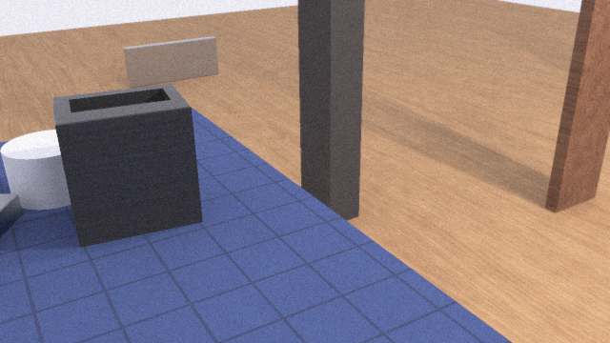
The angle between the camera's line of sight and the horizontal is 24°.
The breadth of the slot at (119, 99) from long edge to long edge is 22 millimeters.
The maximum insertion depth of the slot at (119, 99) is 6 millimeters.
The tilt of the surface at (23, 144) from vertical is 90°.
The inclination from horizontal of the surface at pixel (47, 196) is 90°.
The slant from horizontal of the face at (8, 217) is 90°.
